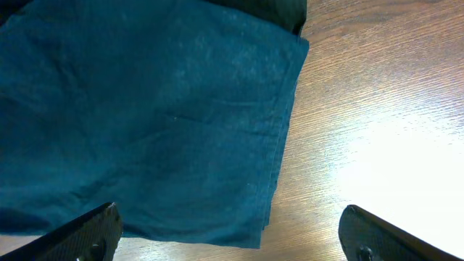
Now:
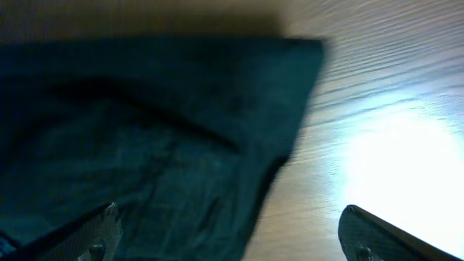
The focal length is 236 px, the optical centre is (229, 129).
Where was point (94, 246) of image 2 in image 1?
on the gripper
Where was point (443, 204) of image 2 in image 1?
[353, 118]
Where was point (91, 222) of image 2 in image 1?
on the gripper
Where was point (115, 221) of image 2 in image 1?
on the gripper
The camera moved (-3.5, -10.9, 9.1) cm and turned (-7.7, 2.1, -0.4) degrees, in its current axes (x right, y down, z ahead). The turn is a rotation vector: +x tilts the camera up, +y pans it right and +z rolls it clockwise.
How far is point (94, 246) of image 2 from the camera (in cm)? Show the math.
In image 1: it moves with the camera, so can't triangulate
Depth ≈ 7.7 cm
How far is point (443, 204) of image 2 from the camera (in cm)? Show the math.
In image 1: (353, 118)
Lens distortion: small
Corrected for the turn = (353, 118) rotated by (7.7, -2.1, 0.4) degrees = (344, 87)
Shift in y = 87 - 204 = -117 px
Pixels from centre = 87 - 129 = -42 px
Depth = (focal length × move down - pixels from centre × move ahead) / shift = (236 × (-10.9) - (-42) × 9.1) / (-117) = (-2572.4 - (-382.2)) / (-117) = -2190.2 / (-117) = 18.7 cm
